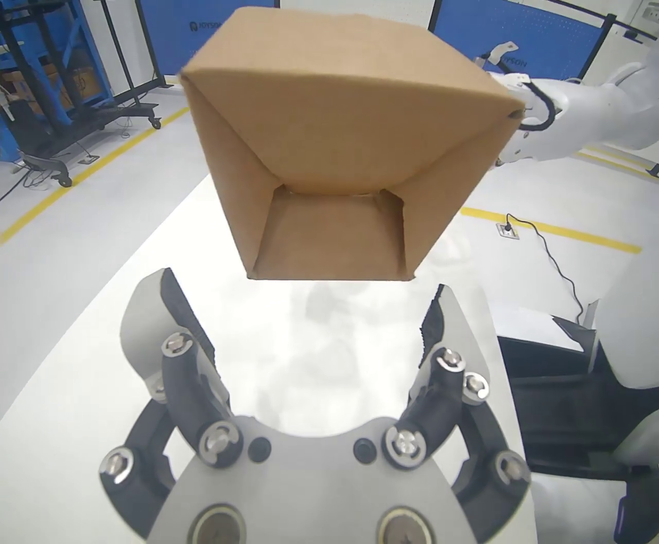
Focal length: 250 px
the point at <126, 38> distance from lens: 2.31 m.
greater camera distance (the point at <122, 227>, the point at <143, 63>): The point at <143, 63>.
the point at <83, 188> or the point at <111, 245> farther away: The point at <83, 188>.
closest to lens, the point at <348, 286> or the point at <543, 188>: The point at <348, 286>.
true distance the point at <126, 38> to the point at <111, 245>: 2.74 m.
